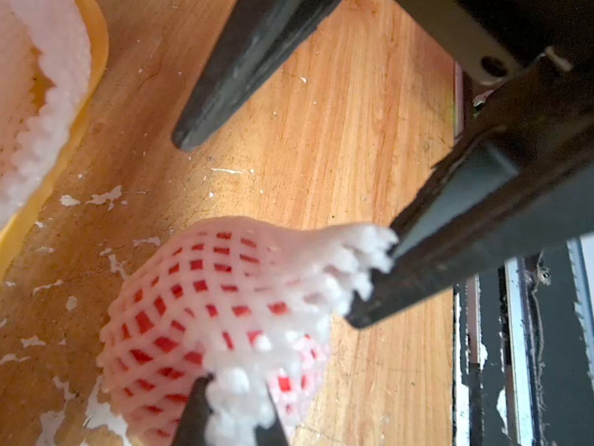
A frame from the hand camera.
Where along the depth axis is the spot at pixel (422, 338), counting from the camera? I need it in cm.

~25.9 centimetres.

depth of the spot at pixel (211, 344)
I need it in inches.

~3.3 inches.

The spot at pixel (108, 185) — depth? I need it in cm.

~19.2 centimetres.

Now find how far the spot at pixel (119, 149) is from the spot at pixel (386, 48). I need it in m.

~0.272 metres.

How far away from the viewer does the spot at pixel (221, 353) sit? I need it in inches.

~3.3 inches.

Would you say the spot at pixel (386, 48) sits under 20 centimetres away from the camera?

No.

